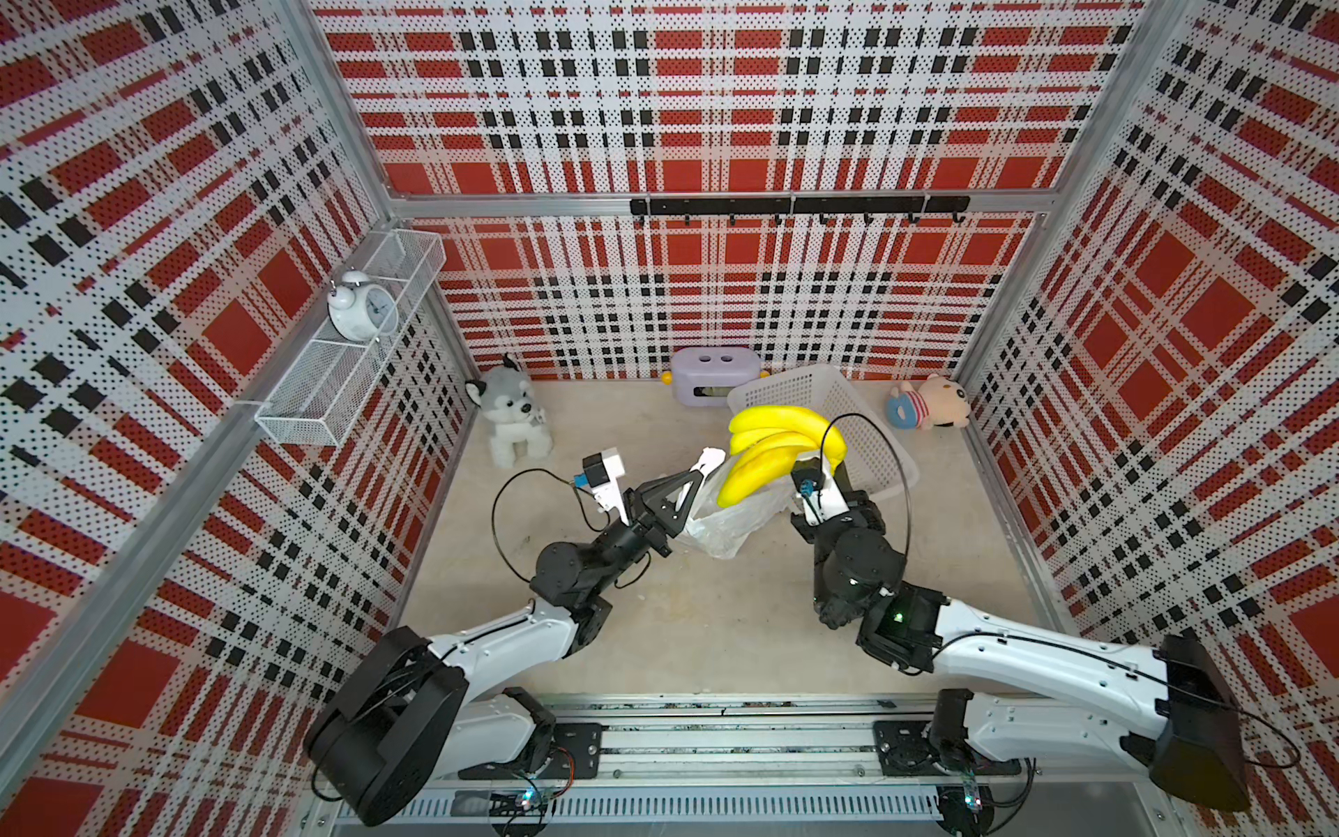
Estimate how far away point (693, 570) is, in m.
0.937
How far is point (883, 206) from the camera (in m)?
0.907
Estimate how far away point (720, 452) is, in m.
0.645
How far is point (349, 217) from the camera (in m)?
0.835
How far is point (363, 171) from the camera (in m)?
0.846
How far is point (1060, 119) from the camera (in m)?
0.832
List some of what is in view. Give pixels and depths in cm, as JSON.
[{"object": "white alarm clock", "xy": [362, 310], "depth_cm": 70.7}, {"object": "pink pig plush toy", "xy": [939, 402], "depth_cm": 110.5}, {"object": "white wire mesh shelf", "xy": [321, 393], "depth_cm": 70.7}]
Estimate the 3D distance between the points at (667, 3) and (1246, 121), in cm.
74.9
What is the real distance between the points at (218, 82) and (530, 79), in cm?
37.7
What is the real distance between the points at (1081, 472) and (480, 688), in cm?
98.2
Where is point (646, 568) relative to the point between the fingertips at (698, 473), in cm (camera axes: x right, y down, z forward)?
-7.0, 13.0, 3.0
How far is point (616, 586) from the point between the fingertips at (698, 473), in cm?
19.7
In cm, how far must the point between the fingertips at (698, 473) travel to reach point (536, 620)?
25.5
